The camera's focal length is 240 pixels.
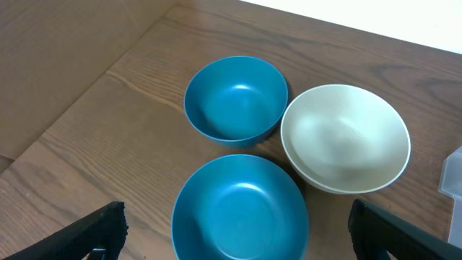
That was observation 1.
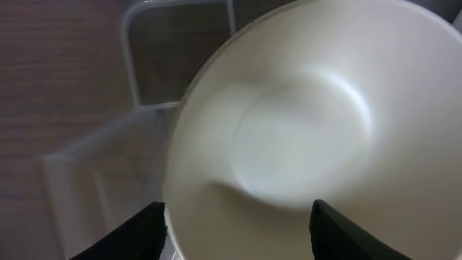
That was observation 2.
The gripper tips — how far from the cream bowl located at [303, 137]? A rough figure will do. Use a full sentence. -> From the end effector fingertips to the cream bowl located at [303, 137] it is 10 centimeters.
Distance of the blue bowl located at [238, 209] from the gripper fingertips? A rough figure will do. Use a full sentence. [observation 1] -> From the end effector fingertips to the blue bowl located at [238, 209] it is 26 centimeters.
